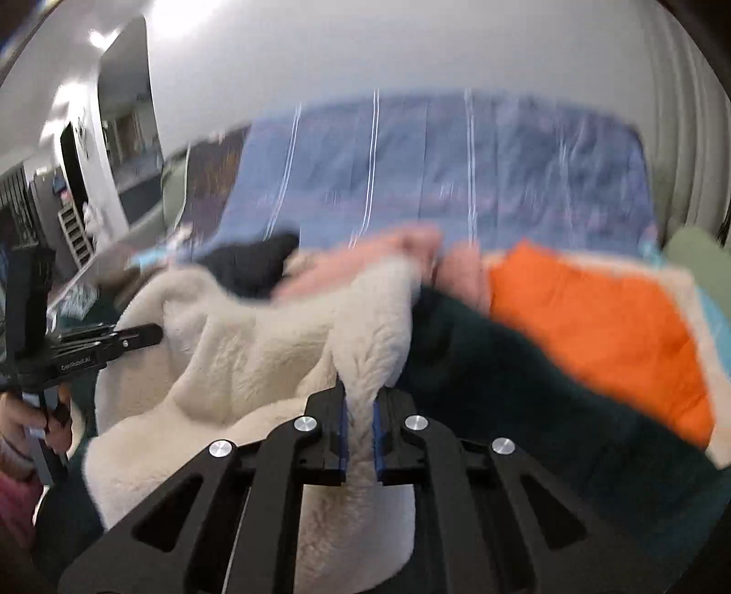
Operator: Where along the depth axis is point [323, 214], counting from the camera? Tell me briefly.
Robot: That's 86.5 centimetres.
Operator: Where along the depth axis is point [182, 116], counting from the camera? Tell me briefly.
Robot: That's 111.3 centimetres.
Operator: Where along the depth axis is point [363, 202], counting from the camera? Tell me briefly.
Robot: That's 82.7 centimetres.
